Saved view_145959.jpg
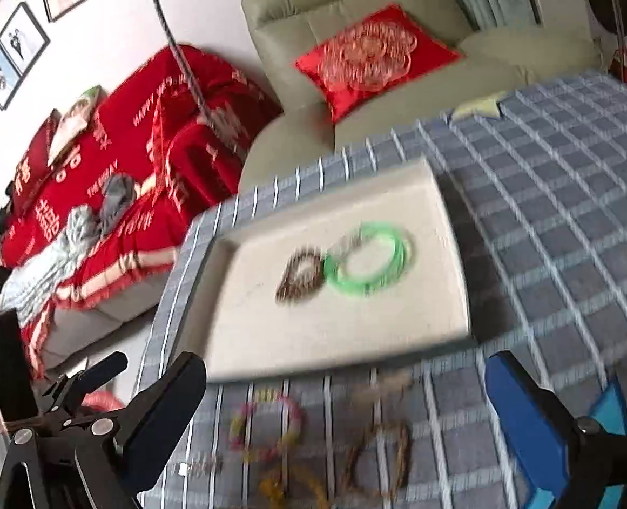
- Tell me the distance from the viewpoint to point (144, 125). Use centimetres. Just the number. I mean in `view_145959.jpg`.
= 139.2
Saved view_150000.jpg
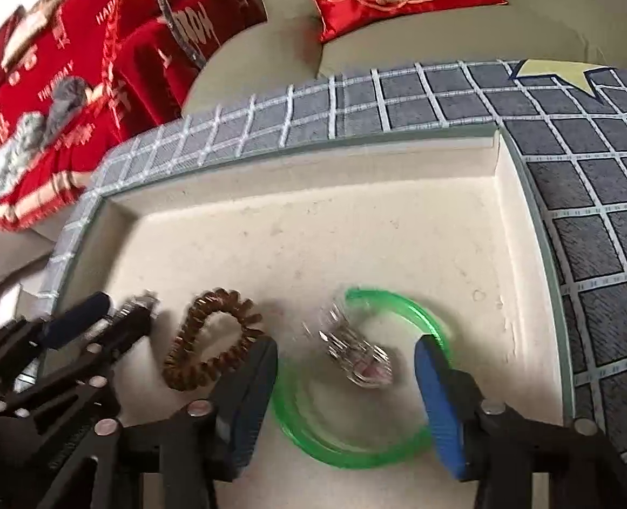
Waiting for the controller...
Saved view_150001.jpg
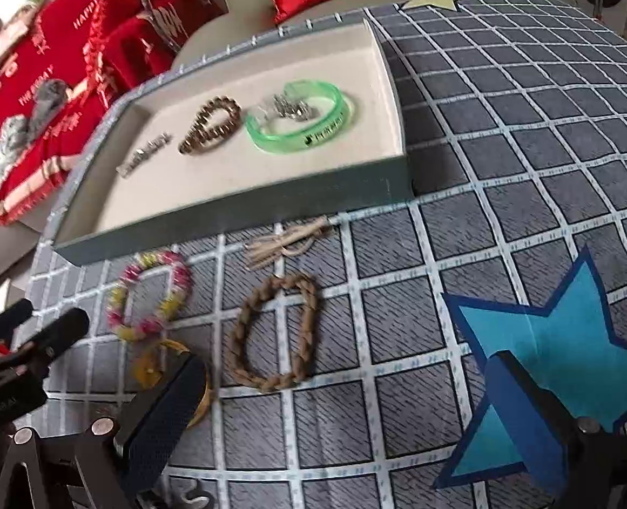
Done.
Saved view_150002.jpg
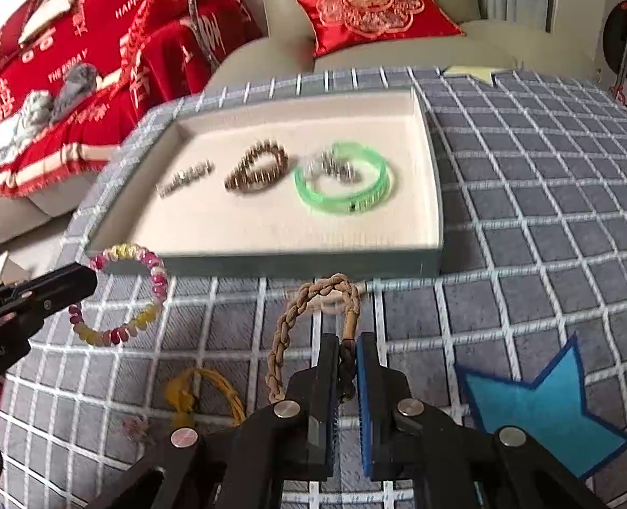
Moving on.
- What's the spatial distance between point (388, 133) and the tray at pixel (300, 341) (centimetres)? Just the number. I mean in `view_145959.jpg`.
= 33.2
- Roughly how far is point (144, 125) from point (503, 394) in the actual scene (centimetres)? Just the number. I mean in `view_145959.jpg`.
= 172.3
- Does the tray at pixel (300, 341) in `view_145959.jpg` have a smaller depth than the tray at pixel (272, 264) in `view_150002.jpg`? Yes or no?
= no
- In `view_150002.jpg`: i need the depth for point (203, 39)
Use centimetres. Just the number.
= 75.0
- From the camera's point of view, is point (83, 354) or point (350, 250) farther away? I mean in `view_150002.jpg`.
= point (83, 354)
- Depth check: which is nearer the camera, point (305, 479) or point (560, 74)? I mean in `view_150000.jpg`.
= point (305, 479)
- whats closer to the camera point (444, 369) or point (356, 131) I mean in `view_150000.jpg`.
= point (444, 369)
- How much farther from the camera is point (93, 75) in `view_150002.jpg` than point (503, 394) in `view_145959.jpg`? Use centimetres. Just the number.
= 103.3
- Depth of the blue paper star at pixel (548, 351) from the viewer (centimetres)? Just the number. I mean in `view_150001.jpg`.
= 11.6
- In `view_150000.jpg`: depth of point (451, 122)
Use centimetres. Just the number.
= 19.8
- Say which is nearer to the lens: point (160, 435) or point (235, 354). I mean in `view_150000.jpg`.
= point (160, 435)
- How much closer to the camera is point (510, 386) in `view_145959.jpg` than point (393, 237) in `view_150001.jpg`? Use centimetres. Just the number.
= 9.0
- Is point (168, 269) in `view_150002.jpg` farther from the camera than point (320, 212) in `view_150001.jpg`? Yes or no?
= yes
